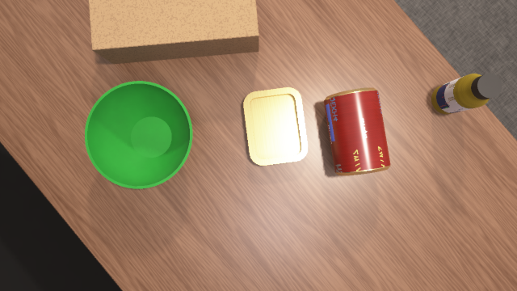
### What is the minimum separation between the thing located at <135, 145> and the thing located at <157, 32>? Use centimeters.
About 4 cm.

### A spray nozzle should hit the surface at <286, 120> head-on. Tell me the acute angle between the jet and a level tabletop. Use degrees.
About 90°.

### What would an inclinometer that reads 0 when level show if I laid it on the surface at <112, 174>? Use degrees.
About 66°.

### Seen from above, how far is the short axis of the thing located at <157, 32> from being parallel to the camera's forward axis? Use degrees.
About 5°.

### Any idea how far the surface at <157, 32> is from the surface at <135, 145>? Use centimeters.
About 16 cm.

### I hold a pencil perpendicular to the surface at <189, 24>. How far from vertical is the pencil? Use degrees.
About 0°.

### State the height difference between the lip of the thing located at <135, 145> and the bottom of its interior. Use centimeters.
About 5 cm.

